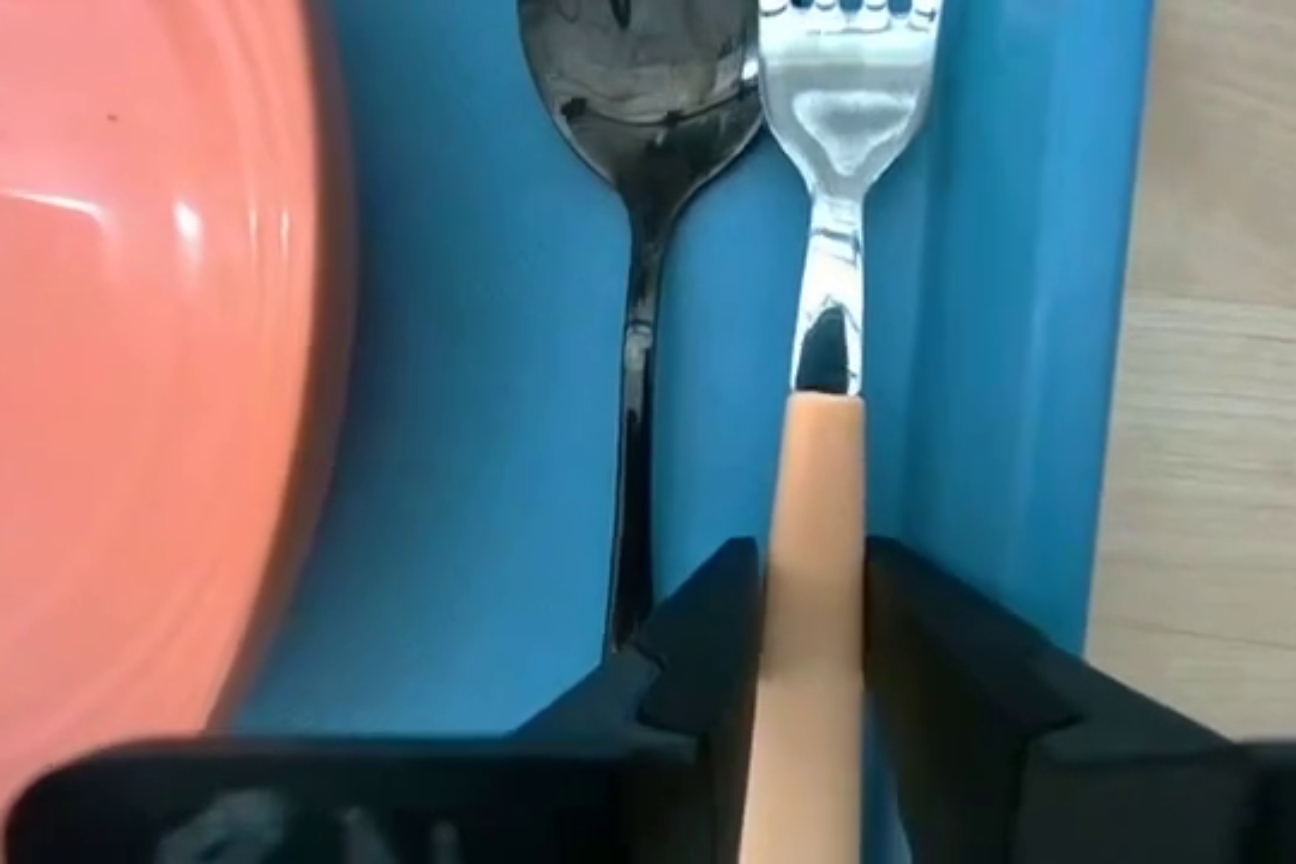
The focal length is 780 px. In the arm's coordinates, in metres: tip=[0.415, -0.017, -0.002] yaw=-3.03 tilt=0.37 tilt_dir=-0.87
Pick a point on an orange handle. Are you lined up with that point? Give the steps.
Orange handle: pixel (805, 747)
Spot straight below the gripper: (818, 566)
Gap right in the picture: about 0.001 m
Gap up in the picture: about -0.019 m
Picture right, in the arm's axes = (cos(yaw), sin(yaw)) = (cos(-3.03), sin(-3.03)) = (-0.994, -0.111)
Picture up, in the arm's axes = (-sin(yaw), cos(yaw)) = (0.111, -0.994)
Move = gap right * picture right + gap up * picture up = 0.001 * (-0.994, -0.111) + (-0.019) * (0.111, -0.994) = (-0.003, 0.019) m
Goal = tip + move = (0.415, -0.017) + (-0.003, 0.019) = (0.412, 0.002) m
Length of the move = sqrt((-0.003)^2 + 0.019^2) = 0.019 m
Lined up (within 0.02 m)? 0.019 < 0.02, so yes
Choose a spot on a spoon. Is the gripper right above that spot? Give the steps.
Spoon: pixel (639, 61)
Spot straight below the gripper: (818, 566)
Gap right in the picture: about -0.025 m
Gap up in the picture: about 0.071 m
Picture right, in the arm's axes = (cos(yaw), sin(yaw)) = (cos(-3.03), sin(-3.03)) = (-0.994, -0.111)
Picture up, in the arm's axes = (-sin(yaw), cos(yaw)) = (0.111, -0.994)
Move = gap right * picture right + gap up * picture up = -0.025 * (-0.994, -0.111) + 0.071 * (0.111, -0.994) = (0.033, -0.068) m
Goal = tip + move = (0.415, -0.017) + (0.033, -0.068) = (0.448, -0.085) m
Length of the move = sqrt(0.033^2 + (-0.068)^2) = 0.076 m
Lined up (within 0.02 m)? 0.076 >= 0.02, so no
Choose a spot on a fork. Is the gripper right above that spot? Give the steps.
Fork: pixel (848, 61)
Spot straight below the gripper: (818, 566)
Gap right in the picture: about 0.004 m
Gap up in the picture: about 0.066 m
Picture right, in the arm's axes = (cos(yaw), sin(yaw)) = (cos(-3.03), sin(-3.03)) = (-0.994, -0.111)
Picture up, in the arm's axes = (-sin(yaw), cos(yaw)) = (0.111, -0.994)
Move = gap right * picture right + gap up * picture up = 0.004 * (-0.994, -0.111) + 0.066 * (0.111, -0.994) = (0.003, -0.066) m
Goal = tip + move = (0.415, -0.017) + (0.003, -0.066) = (0.418, -0.083) m
Length of the move = sqrt(0.003^2 + (-0.066)^2) = 0.066 m
Lined up (within 0.02 m)? 0.066 >= 0.02, so no
